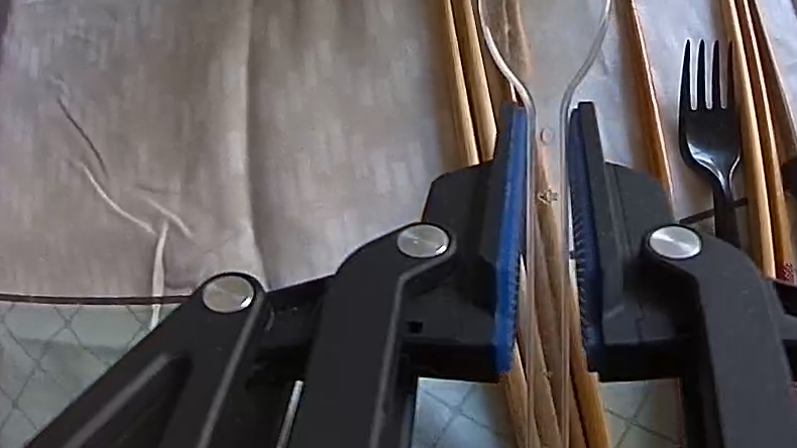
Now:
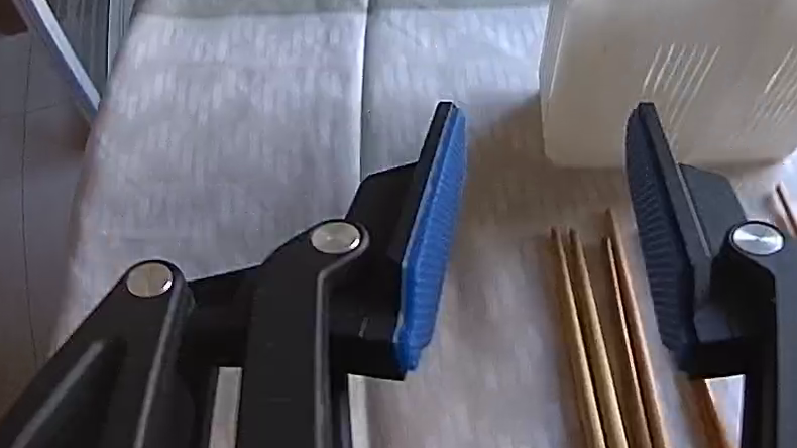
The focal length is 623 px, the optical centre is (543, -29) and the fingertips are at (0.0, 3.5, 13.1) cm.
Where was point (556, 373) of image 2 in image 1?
[433, 90]
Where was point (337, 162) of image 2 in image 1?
out of view
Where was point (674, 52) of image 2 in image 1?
out of view
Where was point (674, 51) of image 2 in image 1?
out of view
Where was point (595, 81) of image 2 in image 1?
out of view
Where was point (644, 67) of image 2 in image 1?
out of view
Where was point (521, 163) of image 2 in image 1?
out of view
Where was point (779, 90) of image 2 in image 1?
out of view
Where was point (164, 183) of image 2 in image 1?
out of view
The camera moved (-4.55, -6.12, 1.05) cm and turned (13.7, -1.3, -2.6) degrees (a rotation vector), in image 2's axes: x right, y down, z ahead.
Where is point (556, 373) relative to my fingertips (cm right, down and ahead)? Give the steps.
Match in image 1: (433, 90)
Lens distortion: too large to triangulate
Depth by eye ≈ 20.7 cm
Right of the camera ≈ 0.5 cm
Down from the camera ≈ 15.8 cm
Offset = (right, down, depth) - fingertips = (0.5, 15.8, 20.7) - (0.0, 3.5, 13.1) = (0.5, 12.3, 7.6) cm
Between the fingers? no
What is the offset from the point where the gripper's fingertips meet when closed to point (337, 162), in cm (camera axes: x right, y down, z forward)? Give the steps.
Match in image 1: out of view, so can't triangulate
Depth by eye ≈ 26.3 cm
Right of the camera ≈ -9.4 cm
Down from the camera ≈ 8.7 cm
Offset = (right, down, depth) - fingertips = (-9.4, 8.7, 26.3) - (0.0, 3.5, 13.1) = (-9.4, 5.2, 13.2) cm
Between the fingers? no
